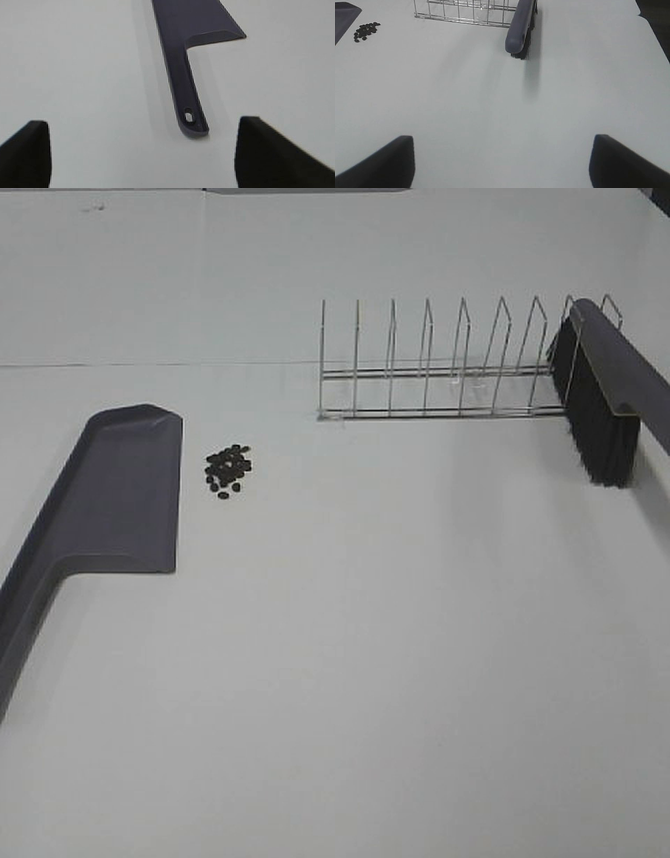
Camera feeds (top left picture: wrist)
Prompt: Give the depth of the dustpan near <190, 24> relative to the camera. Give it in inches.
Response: approx. 20.2 inches

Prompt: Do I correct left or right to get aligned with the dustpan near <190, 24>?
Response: right

